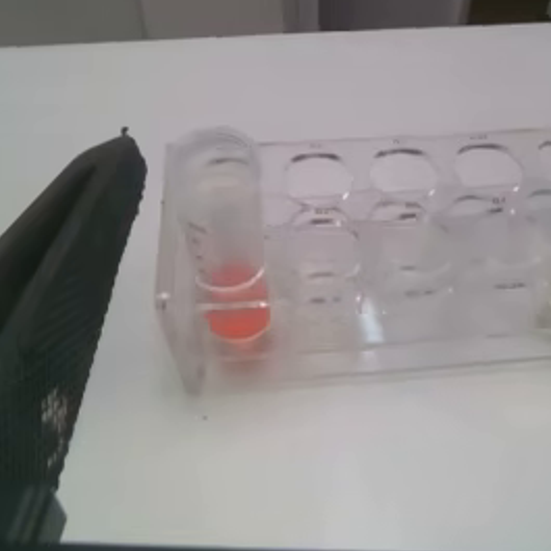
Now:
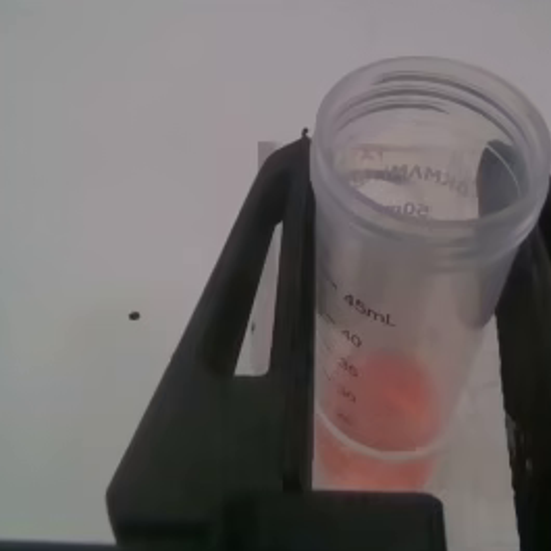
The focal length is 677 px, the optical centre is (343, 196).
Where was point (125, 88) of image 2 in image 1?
[107, 139]
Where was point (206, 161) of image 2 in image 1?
[158, 180]
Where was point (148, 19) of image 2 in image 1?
[121, 91]
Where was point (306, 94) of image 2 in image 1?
[225, 131]
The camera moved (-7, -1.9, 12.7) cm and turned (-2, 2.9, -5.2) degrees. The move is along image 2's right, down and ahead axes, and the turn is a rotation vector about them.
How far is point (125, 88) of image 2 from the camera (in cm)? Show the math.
Same point in image 1: (107, 139)
Lens distortion: small
Corrected for the turn = (107, 139) rotated by (2, -2.9, 5.2) degrees = (74, 91)
Shift in x = 74 - 125 = -51 px
Pixels from centre = 74 - 343 = -269 px
Depth = (focal length * move right - pixels from centre * move ahead) / shift = (677 * (-7) - (-269) * 12.7) / (-51) = (-4739 - (-3416.3)) / (-51) = -1322.7 / (-51) = 25.9 cm
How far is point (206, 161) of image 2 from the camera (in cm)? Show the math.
Same point in image 1: (158, 180)
Lens distortion: small
Corrected for the turn = (158, 180) rotated by (2, -2.9, 5.2) degrees = (124, 137)
Shift in x = 124 - 206 = -82 px
Pixels from centre = 124 - 343 = -219 px
Depth = (focal length * move right - pixels from centre * move ahead) / shift = (677 * (-7) - (-219) * 12.7) / (-82) = (-4739 - (-2781.3)) / (-82) = -1957.7 / (-82) = 23.9 cm
